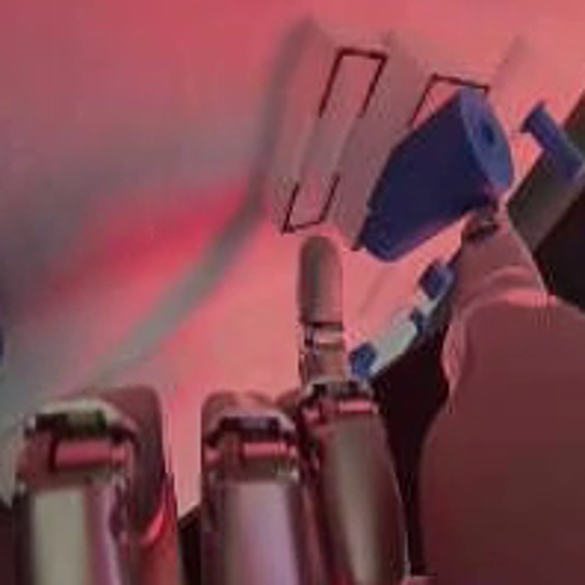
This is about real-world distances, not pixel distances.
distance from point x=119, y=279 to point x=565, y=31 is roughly 9.1 inches
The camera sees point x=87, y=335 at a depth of 5.0 inches.
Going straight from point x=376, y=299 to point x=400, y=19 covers 7.1 inches.
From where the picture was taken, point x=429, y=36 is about 5.0 inches away.
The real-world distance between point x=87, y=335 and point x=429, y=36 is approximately 5.6 inches.
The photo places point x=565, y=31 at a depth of 6.5 inches.
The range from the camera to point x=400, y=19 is 4.5 inches.
